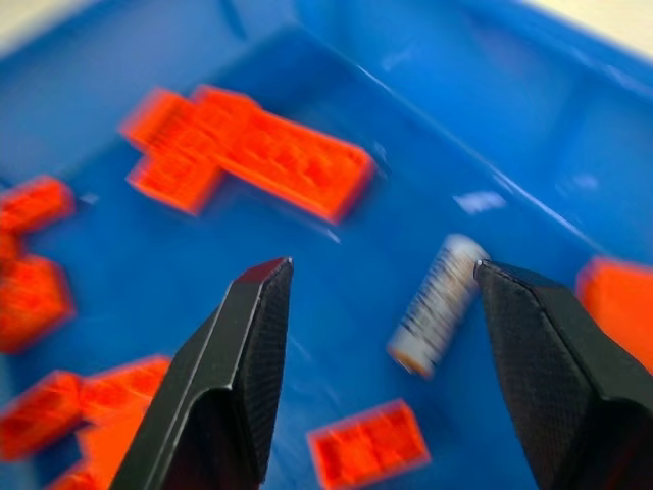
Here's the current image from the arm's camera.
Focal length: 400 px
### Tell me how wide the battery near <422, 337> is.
~1.8 cm.

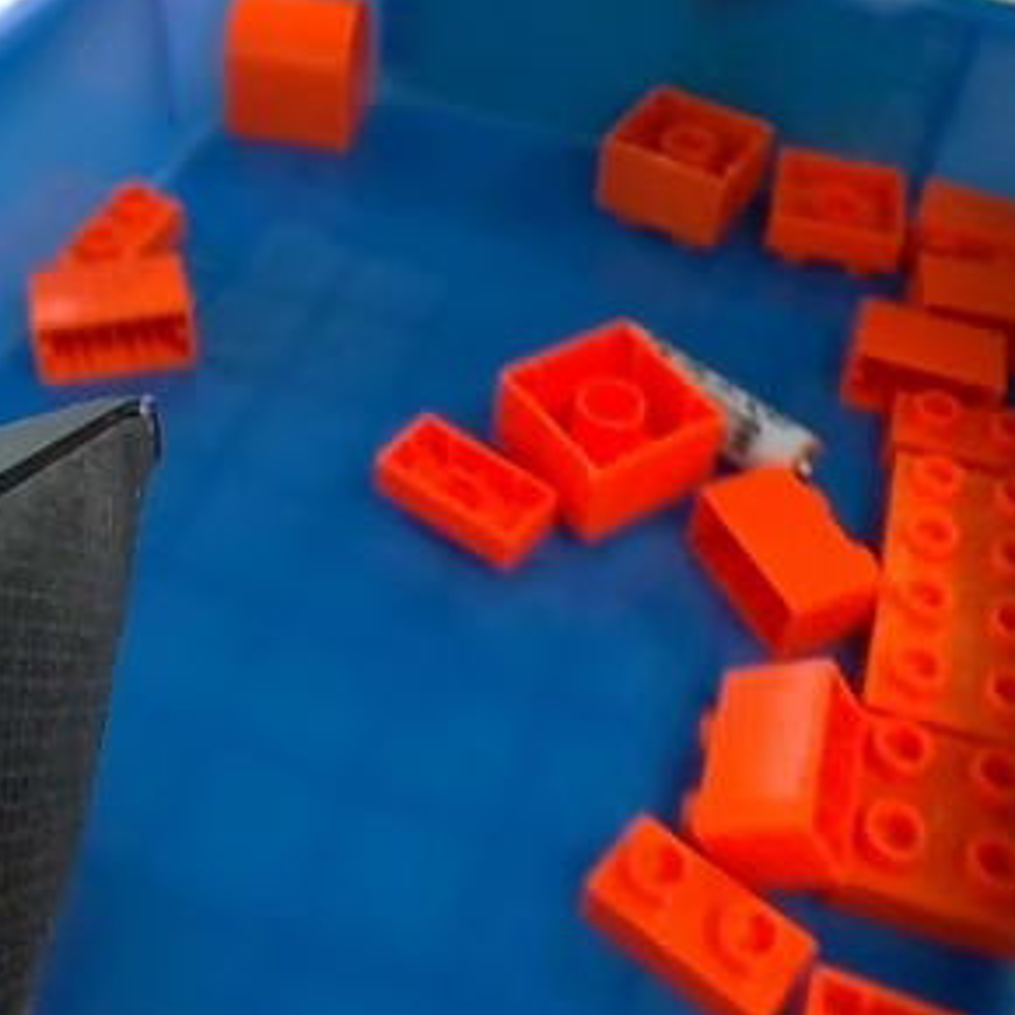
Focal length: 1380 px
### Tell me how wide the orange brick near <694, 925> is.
~1.6 cm.

